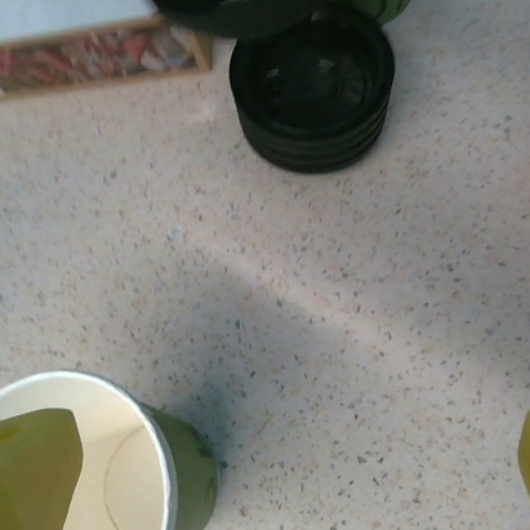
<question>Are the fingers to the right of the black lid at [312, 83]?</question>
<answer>no</answer>
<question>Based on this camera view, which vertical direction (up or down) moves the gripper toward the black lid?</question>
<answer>up</answer>
